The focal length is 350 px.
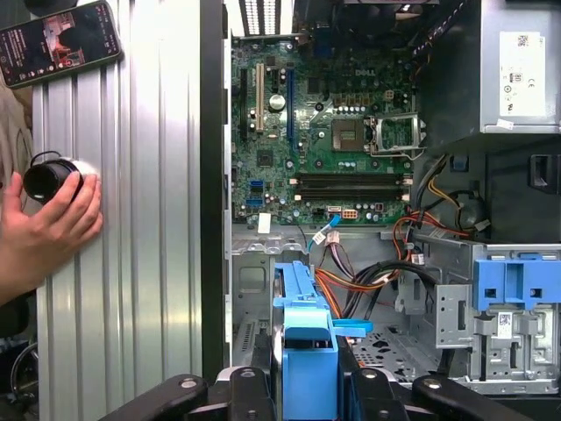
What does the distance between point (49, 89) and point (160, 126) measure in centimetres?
16.1

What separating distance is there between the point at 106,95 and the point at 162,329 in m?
0.334

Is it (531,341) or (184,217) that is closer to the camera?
(531,341)

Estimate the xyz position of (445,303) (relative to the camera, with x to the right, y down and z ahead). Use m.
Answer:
(0.154, 0.082, 0.322)

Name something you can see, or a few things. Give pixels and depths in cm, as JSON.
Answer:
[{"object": "black cylinder", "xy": [52, 180], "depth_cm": 43.2}, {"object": "phone", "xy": [61, 39], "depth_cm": 46.0}]

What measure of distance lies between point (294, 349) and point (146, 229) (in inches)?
15.55

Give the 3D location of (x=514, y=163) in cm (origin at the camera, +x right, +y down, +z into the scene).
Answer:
(28.2, -6.2, 41.2)

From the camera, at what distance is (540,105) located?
32.2 centimetres

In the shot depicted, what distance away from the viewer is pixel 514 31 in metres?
0.320

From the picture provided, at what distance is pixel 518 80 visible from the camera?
32.1 centimetres

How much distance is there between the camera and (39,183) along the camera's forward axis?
0.431m

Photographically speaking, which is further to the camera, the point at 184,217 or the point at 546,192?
the point at 184,217

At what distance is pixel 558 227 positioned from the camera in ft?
1.091

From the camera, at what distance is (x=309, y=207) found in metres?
0.460

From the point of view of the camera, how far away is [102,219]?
1.533ft

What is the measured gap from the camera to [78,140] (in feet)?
1.552

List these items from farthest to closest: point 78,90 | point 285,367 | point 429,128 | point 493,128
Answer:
point 78,90 > point 429,128 > point 493,128 > point 285,367

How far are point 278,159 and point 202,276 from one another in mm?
211
